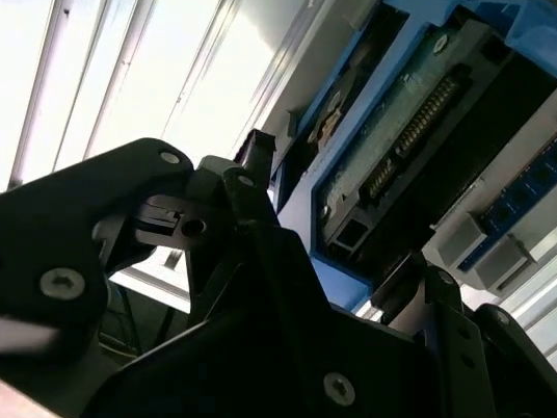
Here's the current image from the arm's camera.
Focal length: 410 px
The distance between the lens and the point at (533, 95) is 9.0cm.
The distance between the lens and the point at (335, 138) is 14.7cm.
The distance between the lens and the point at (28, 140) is 27.8cm.
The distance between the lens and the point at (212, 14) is 23.0cm.
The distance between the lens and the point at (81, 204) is 7.9cm.
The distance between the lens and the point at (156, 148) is 10.5cm.
